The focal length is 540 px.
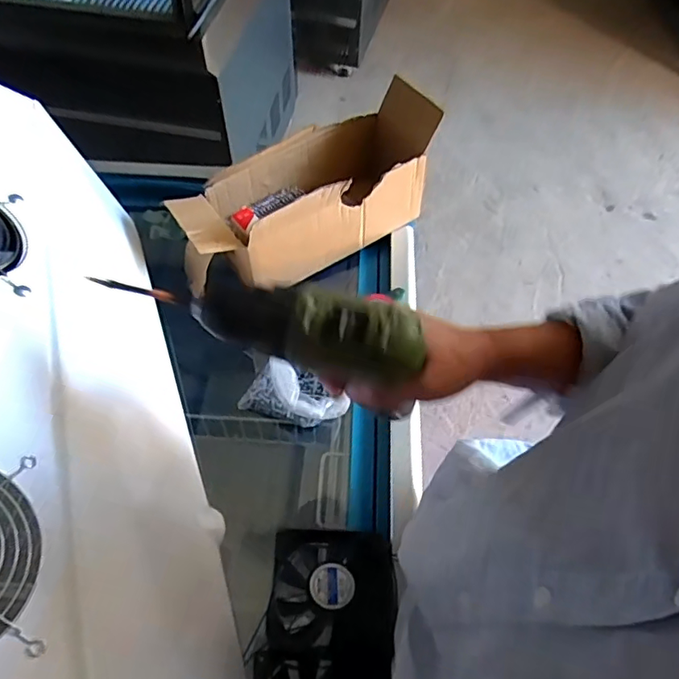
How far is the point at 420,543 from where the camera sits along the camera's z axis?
42.3 centimetres

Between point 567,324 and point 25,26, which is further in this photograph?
point 25,26

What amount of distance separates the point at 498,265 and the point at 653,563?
5.819 ft

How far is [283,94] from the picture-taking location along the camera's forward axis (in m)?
2.10

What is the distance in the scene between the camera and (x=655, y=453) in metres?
0.24

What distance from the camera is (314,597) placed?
0.53 meters

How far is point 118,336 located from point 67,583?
35.7 centimetres

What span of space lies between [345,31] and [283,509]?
209.3 centimetres

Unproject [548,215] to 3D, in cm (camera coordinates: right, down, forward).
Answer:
(78.4, -46.5, 201.7)

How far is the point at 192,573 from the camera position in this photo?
463 millimetres

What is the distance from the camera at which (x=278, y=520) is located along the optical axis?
895mm

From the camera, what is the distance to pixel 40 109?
1.867ft

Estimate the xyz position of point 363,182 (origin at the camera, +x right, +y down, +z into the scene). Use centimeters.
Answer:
(3.8, -24.8, 84.8)

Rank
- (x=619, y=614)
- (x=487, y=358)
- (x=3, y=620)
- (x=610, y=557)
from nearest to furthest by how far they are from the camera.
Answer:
(x=619, y=614)
(x=610, y=557)
(x=3, y=620)
(x=487, y=358)

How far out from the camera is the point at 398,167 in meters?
0.74

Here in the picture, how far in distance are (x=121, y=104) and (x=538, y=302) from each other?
4.816 feet

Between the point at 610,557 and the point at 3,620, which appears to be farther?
the point at 3,620

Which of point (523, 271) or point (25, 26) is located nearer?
point (25, 26)

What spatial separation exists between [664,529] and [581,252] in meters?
1.93

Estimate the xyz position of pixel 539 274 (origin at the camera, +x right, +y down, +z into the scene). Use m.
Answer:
(0.705, -0.231, 1.901)

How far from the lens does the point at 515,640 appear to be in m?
0.26

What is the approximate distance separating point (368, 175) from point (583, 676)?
73.6 cm

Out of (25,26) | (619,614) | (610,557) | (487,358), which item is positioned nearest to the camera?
(619,614)
